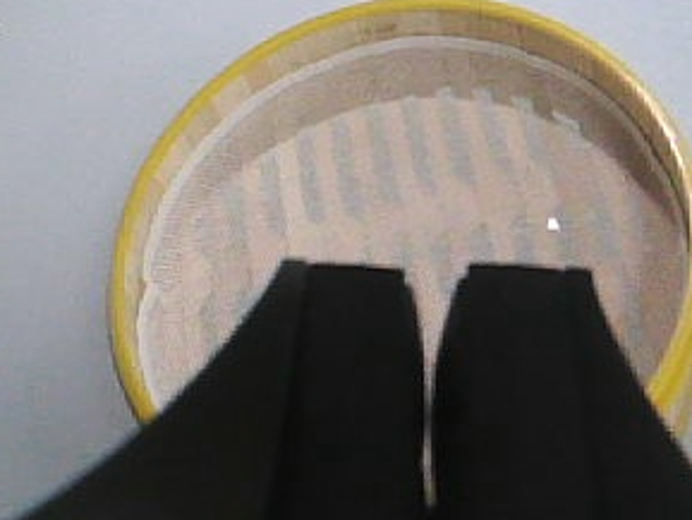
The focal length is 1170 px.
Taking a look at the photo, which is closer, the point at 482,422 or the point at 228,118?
the point at 482,422

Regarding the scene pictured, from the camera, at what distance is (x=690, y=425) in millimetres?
443

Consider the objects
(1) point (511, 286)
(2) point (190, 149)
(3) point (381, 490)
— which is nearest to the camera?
(3) point (381, 490)

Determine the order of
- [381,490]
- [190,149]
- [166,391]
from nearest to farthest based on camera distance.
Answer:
[381,490]
[166,391]
[190,149]

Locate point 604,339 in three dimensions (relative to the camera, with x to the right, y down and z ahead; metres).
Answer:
(0.023, 0.007, 0.103)

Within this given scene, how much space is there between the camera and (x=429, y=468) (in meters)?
0.096

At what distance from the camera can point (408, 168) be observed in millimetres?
493

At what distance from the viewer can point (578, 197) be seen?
1.526ft

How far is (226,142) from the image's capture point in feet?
1.643

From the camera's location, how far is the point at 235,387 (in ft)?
0.305

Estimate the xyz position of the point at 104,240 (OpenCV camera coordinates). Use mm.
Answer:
(-107, -9, 534)

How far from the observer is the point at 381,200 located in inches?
19.32

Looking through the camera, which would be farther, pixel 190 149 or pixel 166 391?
pixel 190 149

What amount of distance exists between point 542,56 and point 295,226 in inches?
4.95

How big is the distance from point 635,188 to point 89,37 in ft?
0.949

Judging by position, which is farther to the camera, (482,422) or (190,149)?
(190,149)

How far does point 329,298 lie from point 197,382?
0.018 meters

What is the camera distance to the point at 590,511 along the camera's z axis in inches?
3.24

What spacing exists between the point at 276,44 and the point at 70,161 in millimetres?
126

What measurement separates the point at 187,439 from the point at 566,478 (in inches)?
1.05

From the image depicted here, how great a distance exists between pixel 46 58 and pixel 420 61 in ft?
0.655

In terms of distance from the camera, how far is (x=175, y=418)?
8.9 centimetres

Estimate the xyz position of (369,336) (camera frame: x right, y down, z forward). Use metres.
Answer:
(0.002, 0.006, 0.103)
